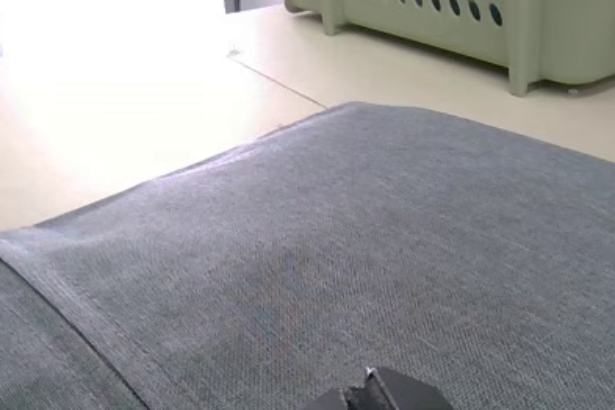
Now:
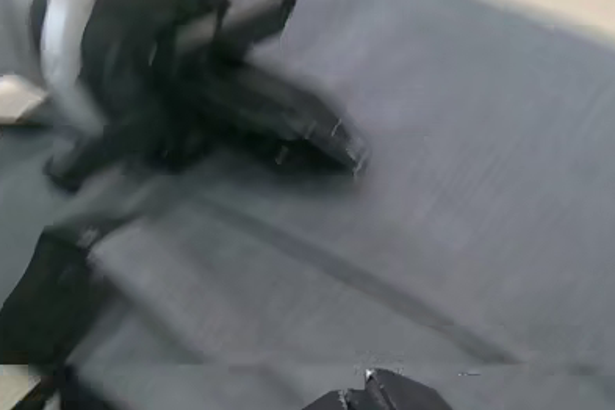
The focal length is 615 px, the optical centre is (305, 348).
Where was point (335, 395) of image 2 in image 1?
on the gripper
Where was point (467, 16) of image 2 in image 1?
[568, 159]
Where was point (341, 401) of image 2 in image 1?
on the gripper
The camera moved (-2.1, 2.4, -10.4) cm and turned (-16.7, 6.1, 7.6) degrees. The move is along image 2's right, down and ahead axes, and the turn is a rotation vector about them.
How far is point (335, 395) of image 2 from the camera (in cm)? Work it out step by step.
Match in image 1: it moves with the camera, so can't triangulate
Depth ≈ 8.4 cm
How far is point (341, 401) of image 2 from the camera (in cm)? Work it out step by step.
Match in image 1: it moves with the camera, so can't triangulate
Depth ≈ 8.2 cm
